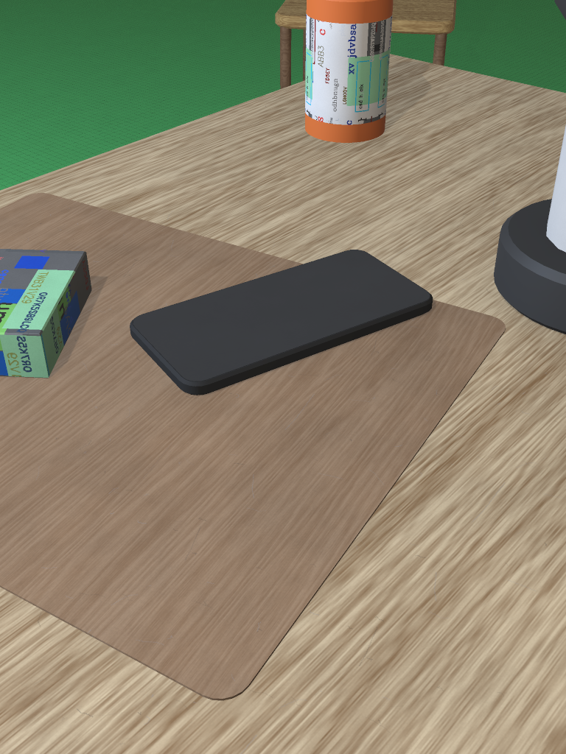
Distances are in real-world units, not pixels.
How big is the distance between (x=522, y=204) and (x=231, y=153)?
23.1cm

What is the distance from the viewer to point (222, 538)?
0.355 m

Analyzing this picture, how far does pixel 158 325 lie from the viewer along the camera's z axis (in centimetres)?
47.2

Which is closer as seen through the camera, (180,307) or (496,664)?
(496,664)

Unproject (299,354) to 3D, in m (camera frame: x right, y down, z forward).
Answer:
(0.009, -0.012, 0.455)

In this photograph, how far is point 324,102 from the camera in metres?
0.703

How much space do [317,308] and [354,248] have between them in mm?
94

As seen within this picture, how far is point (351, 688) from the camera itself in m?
0.300

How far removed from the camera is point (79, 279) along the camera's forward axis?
49.3cm

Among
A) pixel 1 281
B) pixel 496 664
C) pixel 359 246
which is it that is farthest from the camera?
pixel 359 246

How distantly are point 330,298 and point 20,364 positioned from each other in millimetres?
171

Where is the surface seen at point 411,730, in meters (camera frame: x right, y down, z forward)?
(0.042, 0.115, 0.286)

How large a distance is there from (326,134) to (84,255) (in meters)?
0.292

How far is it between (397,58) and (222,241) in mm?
448

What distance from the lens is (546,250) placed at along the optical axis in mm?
485

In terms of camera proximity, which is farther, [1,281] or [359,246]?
[359,246]

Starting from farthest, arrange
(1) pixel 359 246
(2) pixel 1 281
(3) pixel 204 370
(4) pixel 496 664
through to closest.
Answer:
(1) pixel 359 246, (2) pixel 1 281, (3) pixel 204 370, (4) pixel 496 664

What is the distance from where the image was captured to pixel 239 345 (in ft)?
1.494

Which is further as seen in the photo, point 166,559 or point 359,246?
point 359,246

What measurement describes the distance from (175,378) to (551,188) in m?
0.350

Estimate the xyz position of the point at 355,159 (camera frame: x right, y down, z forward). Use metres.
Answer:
(0.057, -0.170, 0.687)

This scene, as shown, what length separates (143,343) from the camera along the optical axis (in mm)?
462

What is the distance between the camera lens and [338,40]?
0.670 m
